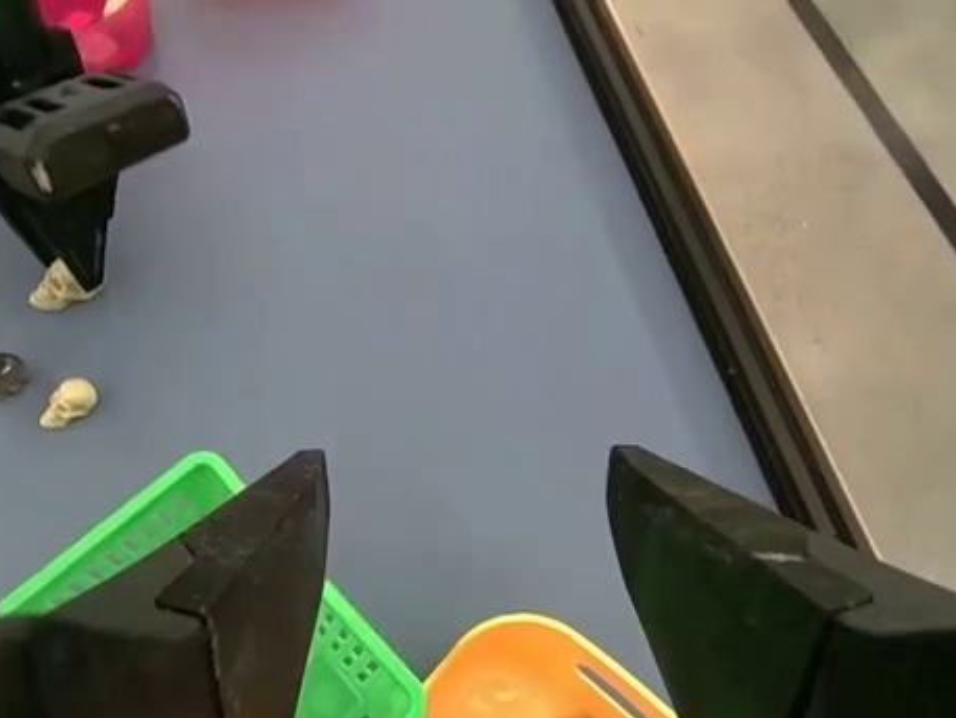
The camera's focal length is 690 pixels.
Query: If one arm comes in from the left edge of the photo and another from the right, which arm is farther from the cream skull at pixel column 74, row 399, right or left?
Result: Right.
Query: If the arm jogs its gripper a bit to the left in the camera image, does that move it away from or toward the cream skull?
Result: Toward.
